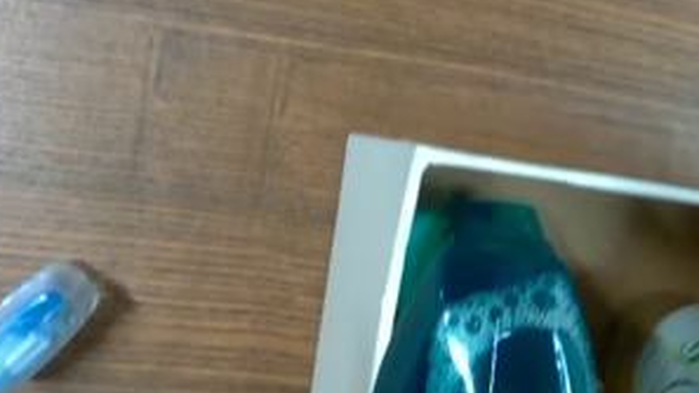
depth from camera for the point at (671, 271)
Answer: It's roughly 25.9 cm from the lens.
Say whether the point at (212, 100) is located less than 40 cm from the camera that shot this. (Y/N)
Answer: Y.
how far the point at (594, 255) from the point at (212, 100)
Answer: Around 13.4 cm, point to point.
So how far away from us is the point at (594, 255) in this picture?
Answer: Roughly 25.4 cm from the viewpoint.
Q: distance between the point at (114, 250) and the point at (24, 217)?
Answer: Straight line: 2.5 cm.
